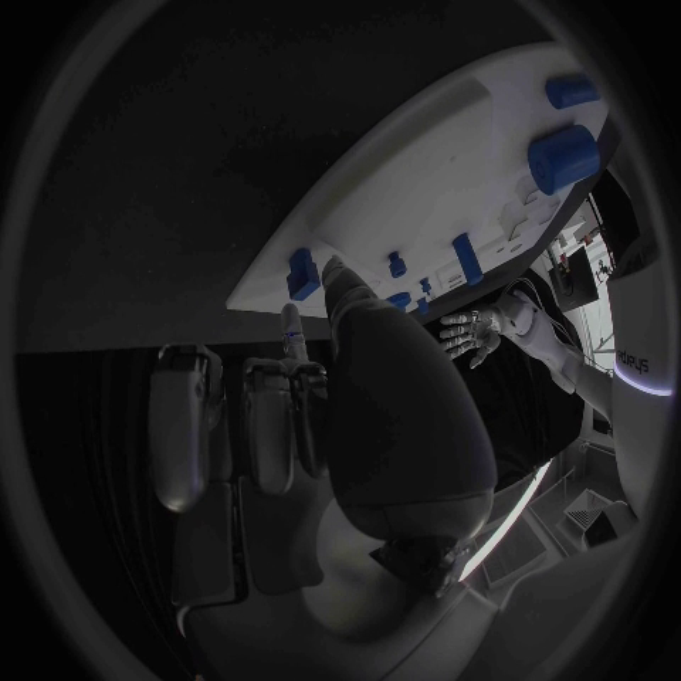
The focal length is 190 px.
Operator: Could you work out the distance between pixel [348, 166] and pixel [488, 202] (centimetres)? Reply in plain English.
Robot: The segment joining pixel [348, 166] and pixel [488, 202] has a length of 14.6 centimeters.
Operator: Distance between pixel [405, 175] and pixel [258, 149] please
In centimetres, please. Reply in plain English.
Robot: The direct distance between pixel [405, 175] and pixel [258, 149] works out to 7.1 centimeters.
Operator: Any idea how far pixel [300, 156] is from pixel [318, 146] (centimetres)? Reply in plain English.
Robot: The estimated distance from pixel [318, 146] to pixel [300, 156] is 1.0 centimeters.
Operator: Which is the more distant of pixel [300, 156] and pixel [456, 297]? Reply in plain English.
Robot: Of pixel [300, 156] and pixel [456, 297], the one with the larger depth is pixel [456, 297].
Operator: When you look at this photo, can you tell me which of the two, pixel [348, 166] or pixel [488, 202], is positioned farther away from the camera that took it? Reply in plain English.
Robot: Between pixel [348, 166] and pixel [488, 202], the object deeper in the scene is pixel [488, 202].
